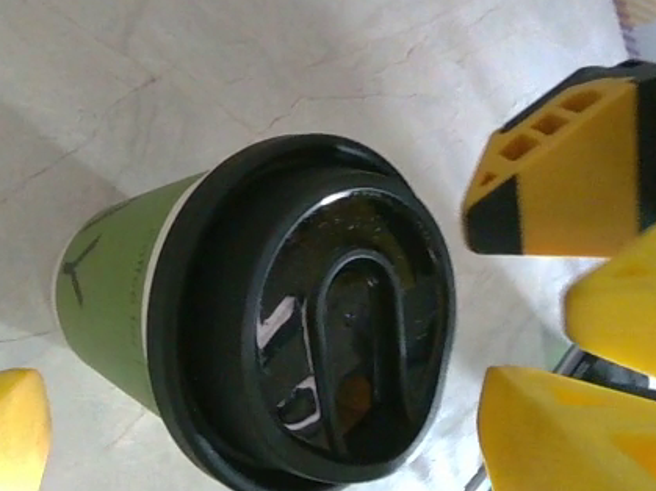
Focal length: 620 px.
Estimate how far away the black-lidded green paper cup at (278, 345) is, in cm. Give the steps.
Real size ~ 8.0 cm
Opposite edges: (204, 174), (341, 487)
Size in the image = sqrt((341 - 204)**2 + (487 - 174)**2) = 342 px
Depth = focal length * real size / size in the image = 620 * 8.0 / 342 = 14.5 cm
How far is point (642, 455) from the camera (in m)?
0.069
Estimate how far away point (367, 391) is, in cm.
15.4
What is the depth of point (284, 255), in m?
0.138
